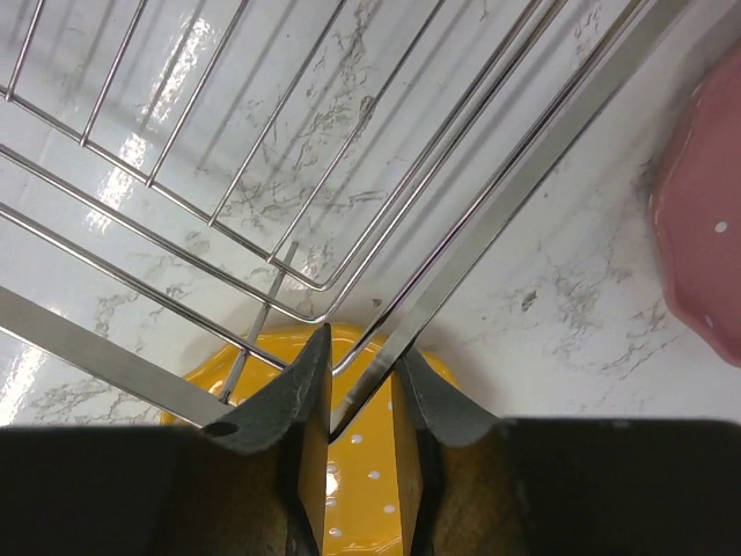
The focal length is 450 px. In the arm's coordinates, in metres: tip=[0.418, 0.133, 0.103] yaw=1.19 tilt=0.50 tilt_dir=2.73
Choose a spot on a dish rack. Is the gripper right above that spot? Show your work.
Dish rack: at (29, 317)
Where the gripper would land: (362, 342)
Offset right in the picture ≈ -0.090 m
Offset up in the picture ≈ 0.021 m
Picture right, in the arm's axes = (cos(yaw), sin(yaw)) = (cos(1.19), sin(1.19)) = (0.372, 0.928)
Picture up, in the arm's axes = (-sin(yaw), cos(yaw)) = (-0.928, 0.372)
Move = offset right · picture right + offset up · picture up = -0.090 · (0.372, 0.928) + 0.021 · (-0.928, 0.372) = (-0.053, -0.076) m
New position = tip + move = (0.418, 0.133) + (-0.053, -0.076) = (0.365, 0.057) m
Distance to move = √((-0.053)² + (-0.076)²) = 0.093 m
Lined up (within 0.02 m)? 0.093 ≥ 0.02, so no
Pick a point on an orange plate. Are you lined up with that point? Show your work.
Orange plate: at (364, 526)
Where the gripper would land: (362, 342)
Offset right in the picture ≈ -0.001 m
Offset up in the picture ≈ -0.183 m
Picture right, in the arm's axes = (cos(yaw), sin(yaw)) = (cos(1.19), sin(1.19)) = (0.372, 0.928)
Picture up, in the arm's axes = (-sin(yaw), cos(yaw)) = (-0.928, 0.372)
Move = offset right · picture right + offset up · picture up = -0.001 · (0.372, 0.928) + (-0.183) · (-0.928, 0.372) = (0.169, -0.069) m
New position = tip + move = (0.418, 0.133) + (0.169, -0.069) = (0.587, 0.064) m
Distance to move = √(0.169² + (-0.069)²) = 0.183 m
Lined up (within 0.02 m)? 0.183 ≥ 0.02, so no
